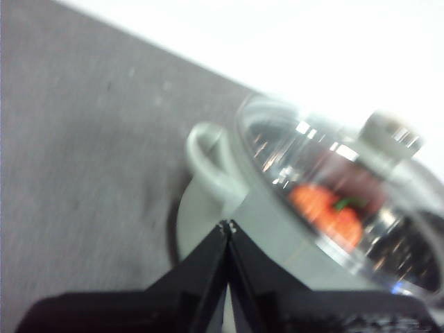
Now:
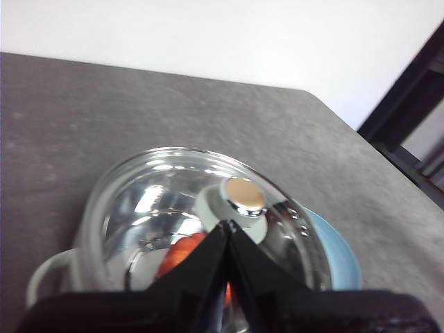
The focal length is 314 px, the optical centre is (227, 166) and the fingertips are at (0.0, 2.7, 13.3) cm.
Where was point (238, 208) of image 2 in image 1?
[393, 135]
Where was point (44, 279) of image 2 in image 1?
[201, 137]
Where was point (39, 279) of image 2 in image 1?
[196, 137]
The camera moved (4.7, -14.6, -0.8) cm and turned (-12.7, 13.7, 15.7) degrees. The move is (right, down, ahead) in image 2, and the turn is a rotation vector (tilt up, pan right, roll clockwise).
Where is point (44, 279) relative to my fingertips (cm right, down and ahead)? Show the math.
Same point in image 1: (201, 137)
Lens distortion: small
Without the rotation = (201, 137) rotated by (12.7, -13.7, -15.7) degrees = (102, 81)
Parallax in y = 81 - 279 = -198 px
Pixels from centre = 81 - 166 = -85 px
Depth = (focal length * move down - pixels from centre * move ahead) / parallax = (314 * (-14.6) - (-85) * (-0.8)) / (-198) = (-4584.4 - 68) / (-198) = -4652.4 / (-198) = 23.5 cm
Right of the camera = (x - centre x) * depth / focal length = (44 - 227) * 23.5 / 314 = -13.7 cm
Down from the camera = (y - centre y) * depth / focal length = (279 - 166) * 23.5 / 314 = 8.5 cm
From the fingertips = (right, down, depth) - fingertips = (-13.7, 8.5, 23.5) - (0.0, 2.7, 13.3) = (-13.7, 5.8, 10.2) cm
If I closed now, would that point be between the fingertips? no
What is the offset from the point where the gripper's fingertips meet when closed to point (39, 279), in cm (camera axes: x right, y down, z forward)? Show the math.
Same point in image 1: (196, 137)
Lens distortion: small
Without the rotation = (196, 137) rotated by (12.7, -13.7, -15.7) degrees = (96, 82)
Parallax in y = 82 - 279 = -197 px
Pixels from centre = 82 - 166 = -84 px
Depth = (focal length * move down - pixels from centre * move ahead) / parallax = (314 * (-14.6) - (-84) * (-0.8)) / (-197) = (-4584.4 - 67.2) / (-197) = -4651.6 / (-197) = 23.6 cm
Right of the camera ≈ -14.0 cm
Down from the camera ≈ 8.4 cm
From the fingertips = (right, down, depth) - fingertips = (-14.0, 8.4, 23.6) - (0.0, 2.7, 13.3) = (-14.0, 5.7, 10.3) cm
If I closed now, would that point be between the fingertips? no
